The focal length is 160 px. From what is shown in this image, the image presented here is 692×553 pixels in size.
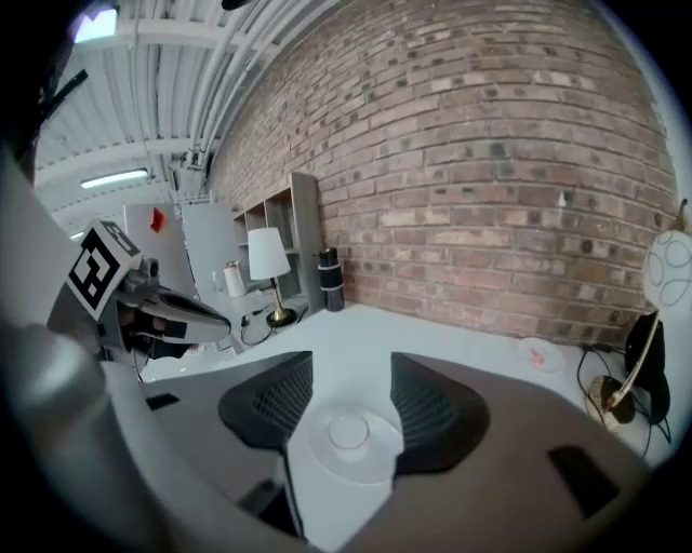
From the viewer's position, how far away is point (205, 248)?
1.23 metres

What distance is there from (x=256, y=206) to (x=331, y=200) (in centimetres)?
49.6

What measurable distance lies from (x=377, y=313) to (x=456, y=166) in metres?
0.55

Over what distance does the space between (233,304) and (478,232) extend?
1203 mm

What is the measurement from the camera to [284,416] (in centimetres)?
6.8

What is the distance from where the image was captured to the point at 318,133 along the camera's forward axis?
0.59 meters

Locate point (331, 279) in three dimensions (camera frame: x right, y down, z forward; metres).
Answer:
(-0.069, 0.011, 0.619)

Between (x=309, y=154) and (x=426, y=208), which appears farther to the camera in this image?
(x=309, y=154)

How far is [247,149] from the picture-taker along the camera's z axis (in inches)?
41.43

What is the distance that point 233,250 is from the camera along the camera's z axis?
56.36 inches

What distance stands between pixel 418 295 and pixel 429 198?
1.026 feet

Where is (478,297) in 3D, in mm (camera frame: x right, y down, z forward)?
(381, 63, 411)

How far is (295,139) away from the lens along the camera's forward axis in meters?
0.69

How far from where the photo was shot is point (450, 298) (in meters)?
0.47

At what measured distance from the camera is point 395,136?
0.42 metres

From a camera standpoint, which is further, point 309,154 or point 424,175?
point 309,154

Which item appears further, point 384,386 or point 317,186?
point 317,186

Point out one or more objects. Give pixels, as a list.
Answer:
- grey panel (162,257)
